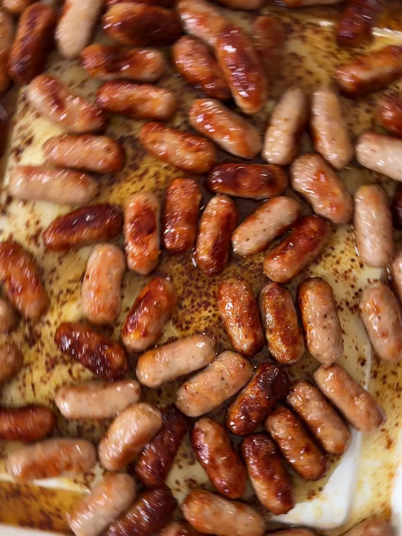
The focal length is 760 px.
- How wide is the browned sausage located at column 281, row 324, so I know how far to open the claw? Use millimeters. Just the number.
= 24
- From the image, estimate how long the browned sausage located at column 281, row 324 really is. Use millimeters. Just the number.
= 60
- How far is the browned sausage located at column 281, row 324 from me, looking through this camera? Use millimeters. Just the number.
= 539
